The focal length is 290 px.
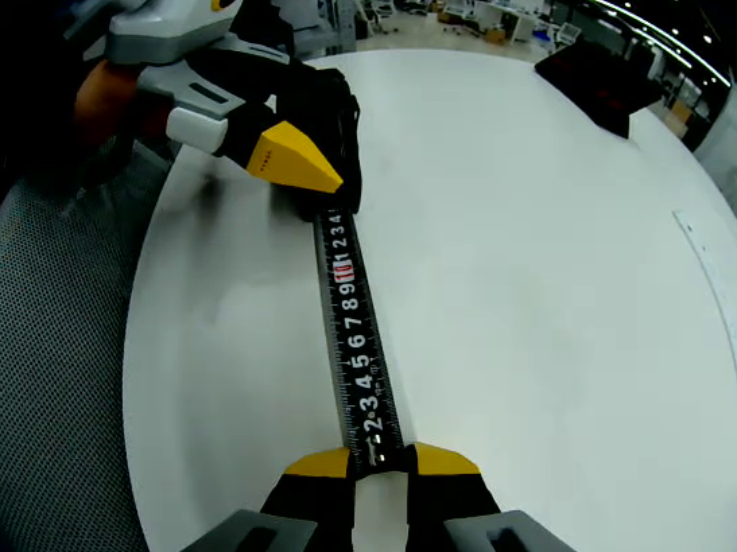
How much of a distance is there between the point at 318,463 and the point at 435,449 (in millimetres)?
44

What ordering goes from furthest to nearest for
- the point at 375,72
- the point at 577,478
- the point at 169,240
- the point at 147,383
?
the point at 375,72 → the point at 169,240 → the point at 147,383 → the point at 577,478

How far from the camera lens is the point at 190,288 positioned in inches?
6.48

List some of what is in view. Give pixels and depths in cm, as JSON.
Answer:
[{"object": "blade", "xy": [350, 326], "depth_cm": 13.5}]

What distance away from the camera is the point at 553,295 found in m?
0.14

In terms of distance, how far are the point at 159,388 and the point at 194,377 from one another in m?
0.03

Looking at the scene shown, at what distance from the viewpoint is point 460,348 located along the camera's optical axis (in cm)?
13.4

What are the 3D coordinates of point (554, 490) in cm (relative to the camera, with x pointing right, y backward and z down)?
(9.5, -9.1, 10.8)

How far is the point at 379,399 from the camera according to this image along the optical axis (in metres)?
0.11

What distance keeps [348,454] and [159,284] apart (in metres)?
0.18

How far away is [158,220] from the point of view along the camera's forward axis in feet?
0.70

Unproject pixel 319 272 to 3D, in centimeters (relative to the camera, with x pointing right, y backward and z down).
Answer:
(-2.8, -16.2, -0.2)

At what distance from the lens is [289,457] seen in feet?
0.37

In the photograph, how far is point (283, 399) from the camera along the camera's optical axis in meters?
0.13

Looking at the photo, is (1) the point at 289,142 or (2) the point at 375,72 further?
(2) the point at 375,72

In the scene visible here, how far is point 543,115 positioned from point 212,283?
388 millimetres

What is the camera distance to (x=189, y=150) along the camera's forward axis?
0.28m

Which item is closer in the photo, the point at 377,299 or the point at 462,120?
the point at 377,299
